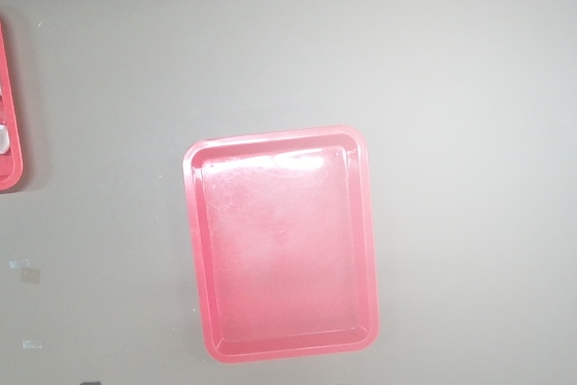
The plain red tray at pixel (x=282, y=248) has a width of 26 cm.
